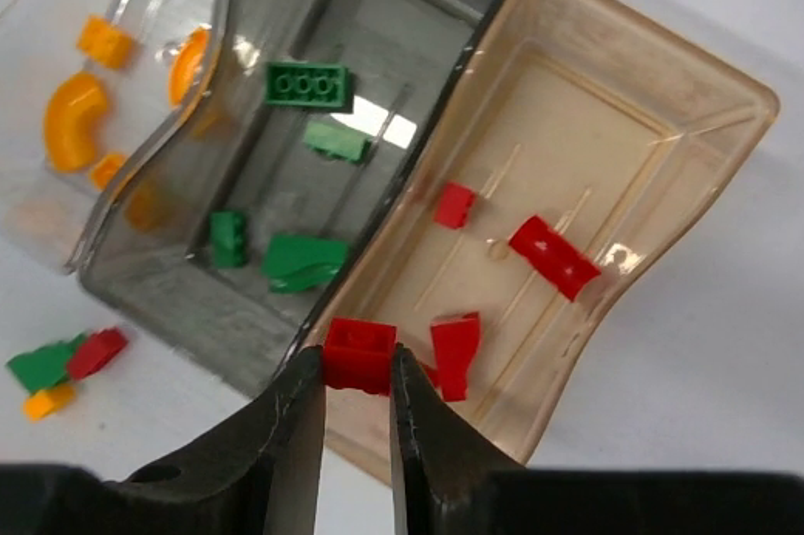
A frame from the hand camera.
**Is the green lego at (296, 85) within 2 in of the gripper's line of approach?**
Yes.

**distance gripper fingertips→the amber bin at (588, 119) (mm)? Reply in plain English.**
Measured at the fingertips, my distance to the amber bin at (588, 119) is 144 mm.

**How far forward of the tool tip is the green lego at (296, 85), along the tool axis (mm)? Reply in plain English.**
Along where the gripper points, the separation between its tips and the green lego at (296, 85) is 130 mm.

